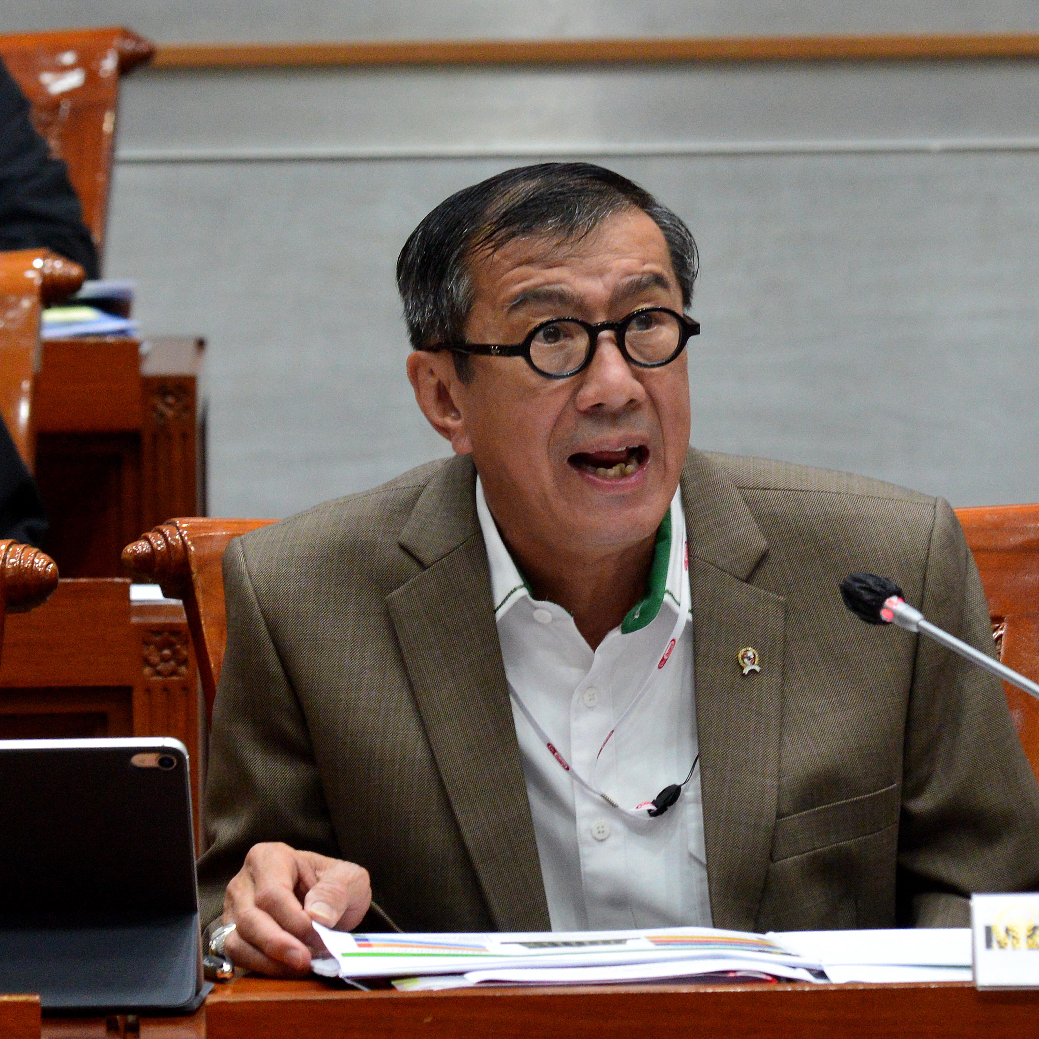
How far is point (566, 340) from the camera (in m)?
5.457
